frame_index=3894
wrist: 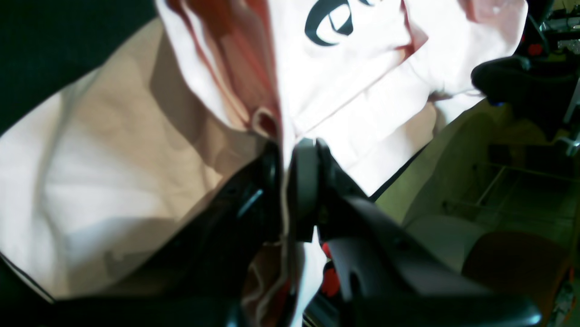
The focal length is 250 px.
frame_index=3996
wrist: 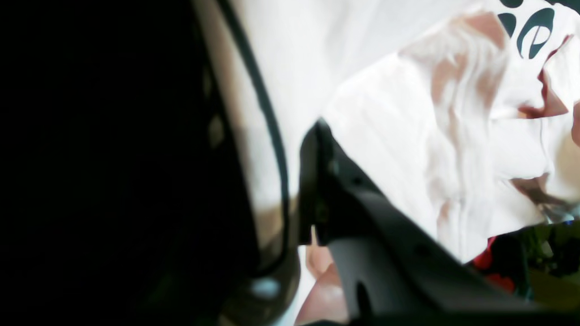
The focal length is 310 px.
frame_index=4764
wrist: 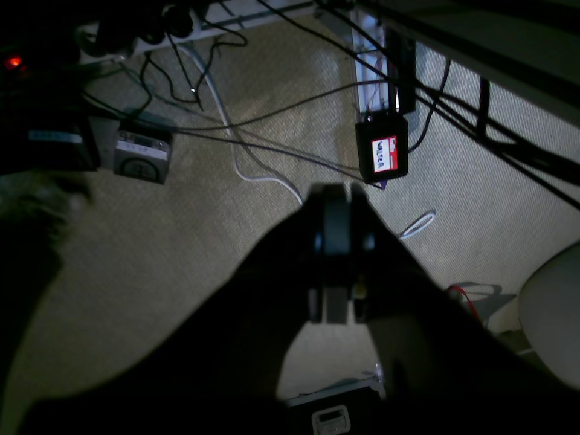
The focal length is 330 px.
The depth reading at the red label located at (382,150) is 25 in.
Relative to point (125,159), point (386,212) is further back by 7 in.
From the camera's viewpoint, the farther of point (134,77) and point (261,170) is point (261,170).
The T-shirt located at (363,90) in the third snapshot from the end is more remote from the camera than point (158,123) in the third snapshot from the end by 3 in.
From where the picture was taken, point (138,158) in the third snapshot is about 25 in away.
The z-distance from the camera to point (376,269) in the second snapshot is 3 in.
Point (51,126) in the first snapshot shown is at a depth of 5 in.
